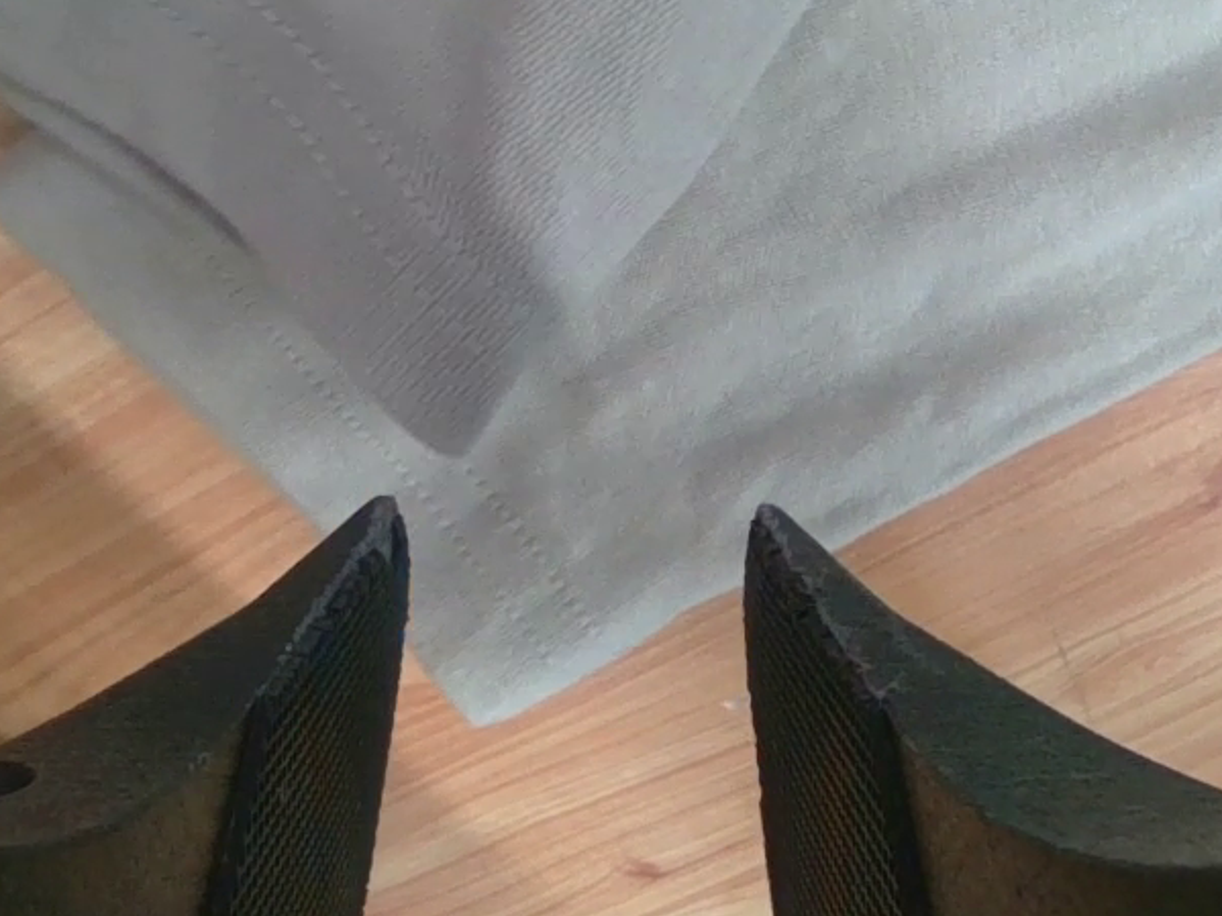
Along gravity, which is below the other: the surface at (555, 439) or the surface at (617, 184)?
surface at (555, 439)

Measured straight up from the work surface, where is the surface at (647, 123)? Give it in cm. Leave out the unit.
2.3

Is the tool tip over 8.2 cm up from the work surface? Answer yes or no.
No

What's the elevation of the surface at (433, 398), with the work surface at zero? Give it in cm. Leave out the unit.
2.5

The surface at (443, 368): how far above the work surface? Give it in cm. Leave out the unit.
2.5

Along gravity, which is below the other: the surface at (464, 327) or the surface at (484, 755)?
surface at (484, 755)

